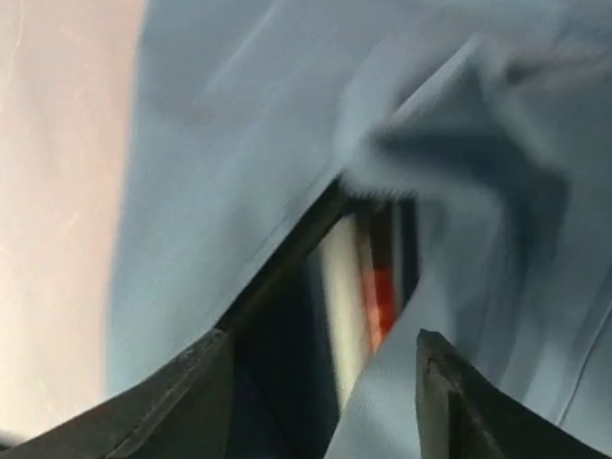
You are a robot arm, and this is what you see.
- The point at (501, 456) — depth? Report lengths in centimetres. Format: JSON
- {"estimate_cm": 7.7}
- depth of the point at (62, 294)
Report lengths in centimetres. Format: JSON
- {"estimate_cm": 62.8}
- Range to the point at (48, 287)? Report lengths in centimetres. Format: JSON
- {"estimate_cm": 62.1}
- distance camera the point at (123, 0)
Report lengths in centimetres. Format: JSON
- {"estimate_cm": 55.5}
